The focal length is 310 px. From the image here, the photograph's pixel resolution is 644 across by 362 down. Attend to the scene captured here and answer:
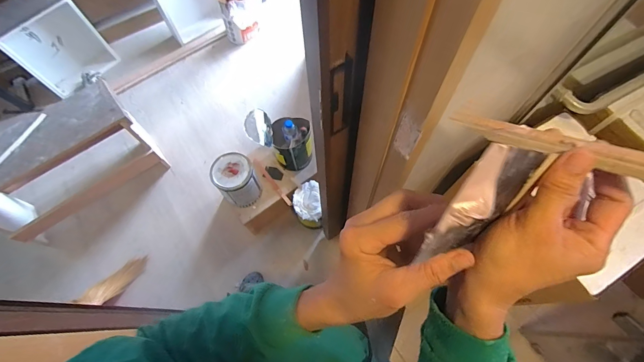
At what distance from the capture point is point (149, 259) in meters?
1.54

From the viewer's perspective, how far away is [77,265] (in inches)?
61.43

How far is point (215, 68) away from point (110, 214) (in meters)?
1.09

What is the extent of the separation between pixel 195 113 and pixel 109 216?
0.74 metres

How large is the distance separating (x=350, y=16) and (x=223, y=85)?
1.79m

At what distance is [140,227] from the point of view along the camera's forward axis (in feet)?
5.36

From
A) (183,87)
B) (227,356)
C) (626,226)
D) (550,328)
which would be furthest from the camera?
(183,87)

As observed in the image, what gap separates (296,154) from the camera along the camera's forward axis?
1393mm

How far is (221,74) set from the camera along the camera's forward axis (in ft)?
6.76

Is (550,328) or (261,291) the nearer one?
(261,291)

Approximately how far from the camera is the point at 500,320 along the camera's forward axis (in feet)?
0.80

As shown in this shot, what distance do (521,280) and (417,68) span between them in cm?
27.5

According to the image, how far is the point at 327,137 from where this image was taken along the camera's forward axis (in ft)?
2.13

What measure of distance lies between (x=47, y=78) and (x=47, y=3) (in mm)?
565

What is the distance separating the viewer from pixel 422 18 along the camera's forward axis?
337 millimetres

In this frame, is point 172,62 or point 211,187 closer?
point 211,187

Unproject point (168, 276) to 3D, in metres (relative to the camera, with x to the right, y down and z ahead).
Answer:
(-0.735, 0.455, 1.499)

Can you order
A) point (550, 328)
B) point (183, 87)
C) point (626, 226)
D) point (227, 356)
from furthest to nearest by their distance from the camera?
point (183, 87)
point (550, 328)
point (626, 226)
point (227, 356)

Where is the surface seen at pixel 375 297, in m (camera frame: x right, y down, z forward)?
(0.042, 0.091, 0.245)

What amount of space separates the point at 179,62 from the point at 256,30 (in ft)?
1.86

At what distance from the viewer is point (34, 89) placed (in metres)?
2.12

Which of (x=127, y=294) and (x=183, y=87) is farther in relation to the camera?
(x=183, y=87)

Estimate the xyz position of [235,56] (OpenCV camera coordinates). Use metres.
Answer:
(-0.582, -0.835, 2.110)
